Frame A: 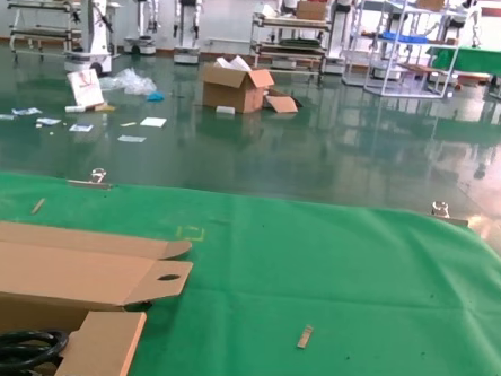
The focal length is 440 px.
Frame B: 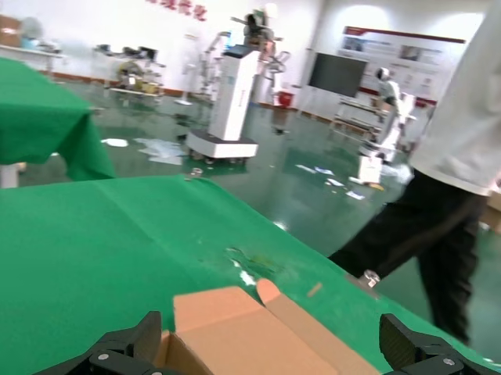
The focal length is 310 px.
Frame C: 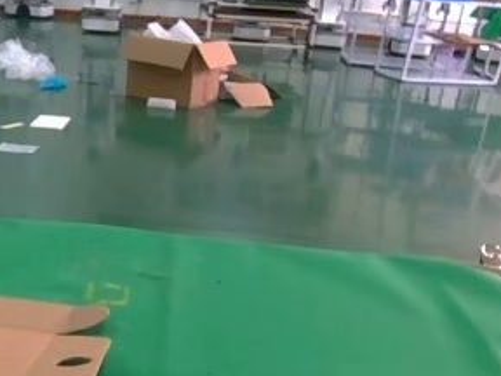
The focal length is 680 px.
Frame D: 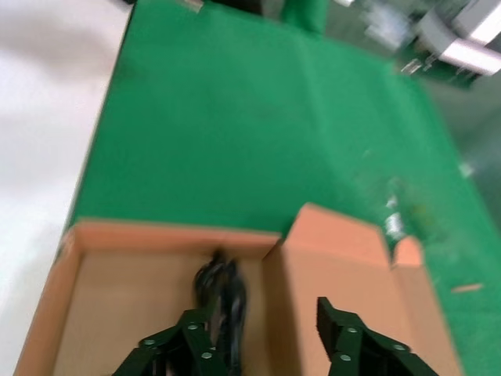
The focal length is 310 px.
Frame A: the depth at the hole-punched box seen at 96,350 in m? Estimated at 0.33m.
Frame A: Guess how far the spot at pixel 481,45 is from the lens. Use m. 5.37m from the camera.
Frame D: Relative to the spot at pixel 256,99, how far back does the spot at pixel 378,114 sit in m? Just about 0.08m.
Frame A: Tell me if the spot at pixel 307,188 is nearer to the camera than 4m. yes
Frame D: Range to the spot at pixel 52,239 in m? That's 0.27m.
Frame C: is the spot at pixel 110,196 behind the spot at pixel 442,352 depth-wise yes
